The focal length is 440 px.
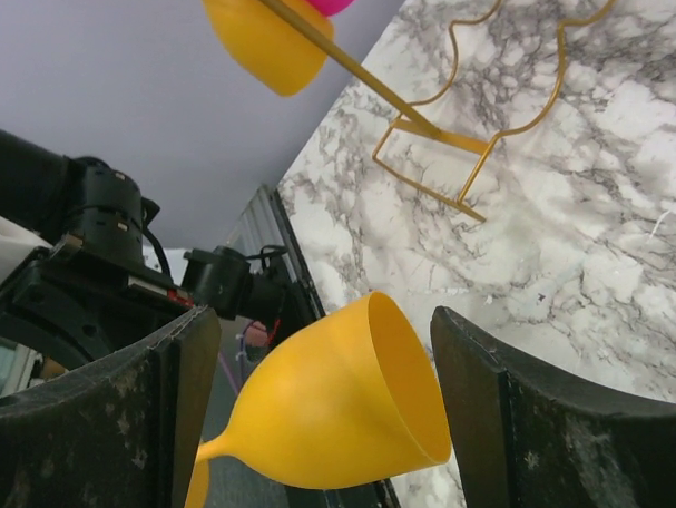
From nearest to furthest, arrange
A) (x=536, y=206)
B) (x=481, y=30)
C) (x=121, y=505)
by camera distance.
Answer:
(x=121, y=505)
(x=536, y=206)
(x=481, y=30)

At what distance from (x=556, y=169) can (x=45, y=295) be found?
0.386 meters

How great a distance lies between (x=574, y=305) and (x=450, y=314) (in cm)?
24.1

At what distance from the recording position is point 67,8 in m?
0.593

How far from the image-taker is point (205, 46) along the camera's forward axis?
0.669m

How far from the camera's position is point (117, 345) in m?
0.261

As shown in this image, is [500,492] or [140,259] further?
[140,259]

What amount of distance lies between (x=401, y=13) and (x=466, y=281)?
473 mm

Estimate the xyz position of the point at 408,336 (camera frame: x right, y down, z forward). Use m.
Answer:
(0.038, 0.045, 0.234)

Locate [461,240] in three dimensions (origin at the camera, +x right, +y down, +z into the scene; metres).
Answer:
(0.121, -0.014, 0.428)

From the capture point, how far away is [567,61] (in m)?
0.402

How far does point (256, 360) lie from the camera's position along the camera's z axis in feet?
2.114

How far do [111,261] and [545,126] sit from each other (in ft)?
1.224

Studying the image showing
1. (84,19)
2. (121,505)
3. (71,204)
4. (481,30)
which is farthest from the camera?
(84,19)

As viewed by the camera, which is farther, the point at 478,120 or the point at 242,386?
the point at 242,386

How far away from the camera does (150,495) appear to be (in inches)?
3.74

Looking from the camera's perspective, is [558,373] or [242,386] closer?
[558,373]

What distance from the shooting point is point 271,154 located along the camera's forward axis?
2.665 feet

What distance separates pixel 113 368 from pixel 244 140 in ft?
2.412

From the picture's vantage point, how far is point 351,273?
0.547m

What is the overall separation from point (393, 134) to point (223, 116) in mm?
324

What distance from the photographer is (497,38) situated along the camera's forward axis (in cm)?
48.5

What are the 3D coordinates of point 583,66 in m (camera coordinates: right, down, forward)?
(0.219, -0.168, 0.387)
